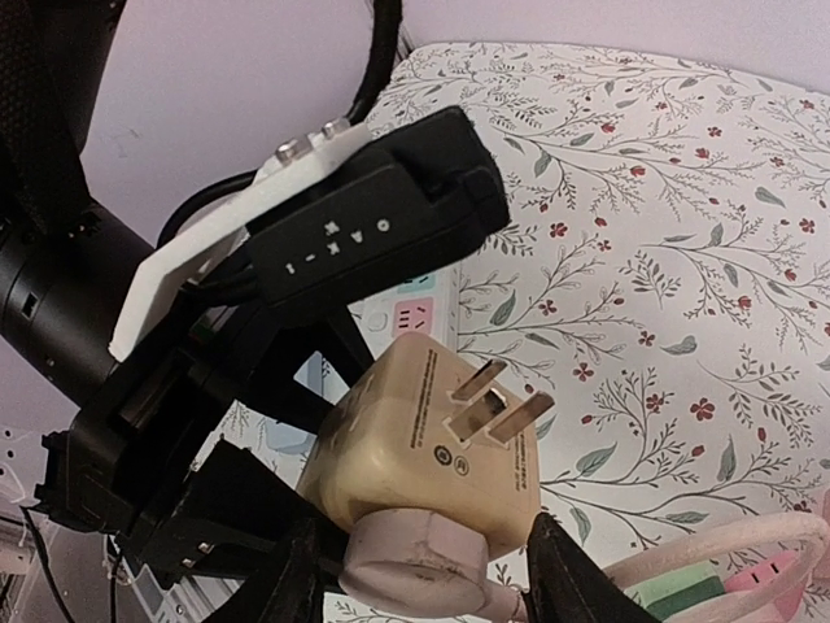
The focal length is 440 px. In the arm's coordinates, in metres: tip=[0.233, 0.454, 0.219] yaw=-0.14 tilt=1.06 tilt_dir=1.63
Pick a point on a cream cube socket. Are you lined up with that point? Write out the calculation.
Cream cube socket: at (428, 435)
Spot straight below the gripper: (421, 537)
Offset right in the picture ≈ 0.004 m
Offset up in the picture ≈ 0.025 m
Picture right, in the arm's axes = (cos(yaw), sin(yaw)) = (cos(-0.14), sin(-0.14)) = (0.990, -0.140)
Picture up, in the arm's axes = (-sin(yaw), cos(yaw)) = (0.140, 0.990)
Move = offset right × picture right + offset up × picture up = 0.004 × (0.990, -0.140) + 0.025 × (0.140, 0.990) = (0.007, 0.024) m
Goal = tip + move = (0.233, 0.454) + (0.007, 0.024) = (0.240, 0.478) m
Length of the move = √(0.007² + 0.024²) = 0.025 m
Lined up (within 0.02 m)? 0.025 ≥ 0.02, so no
